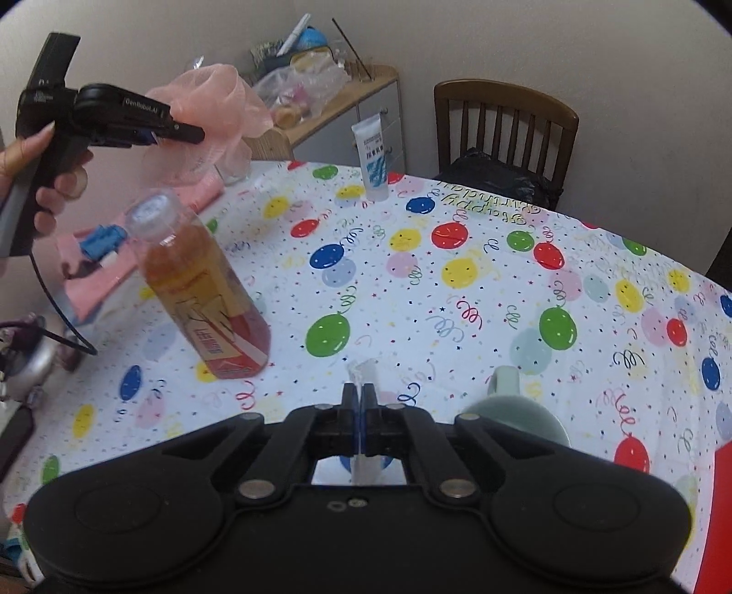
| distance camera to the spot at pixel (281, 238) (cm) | 45.6 |
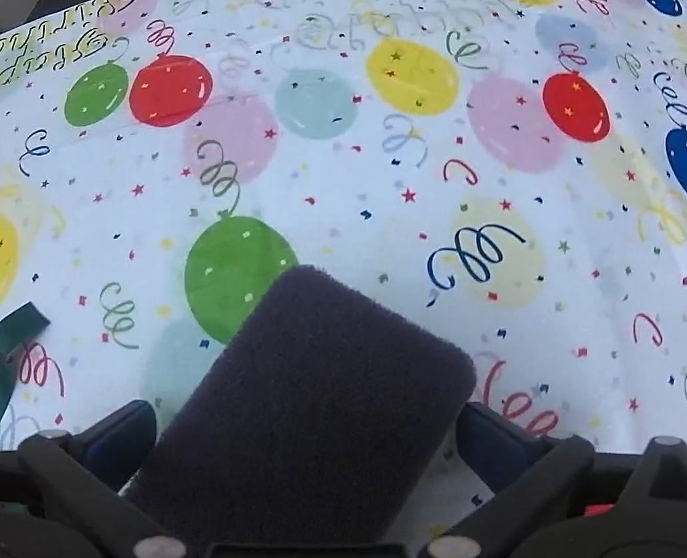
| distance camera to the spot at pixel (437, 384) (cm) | 13.4 |
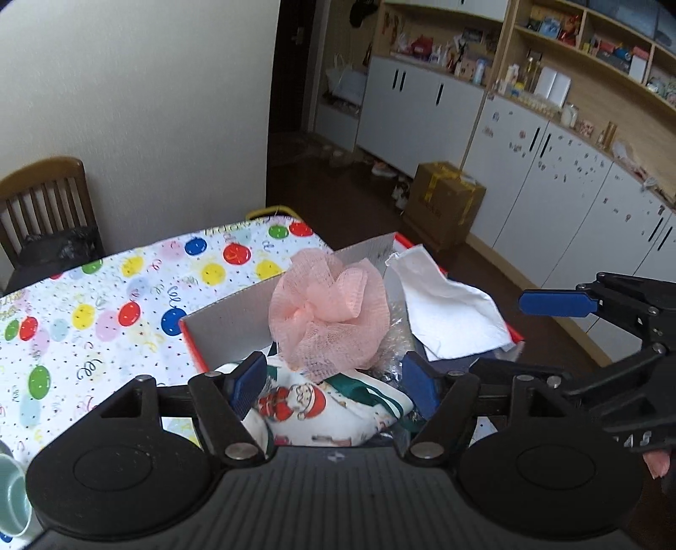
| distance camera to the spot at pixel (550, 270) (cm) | 152.8 |
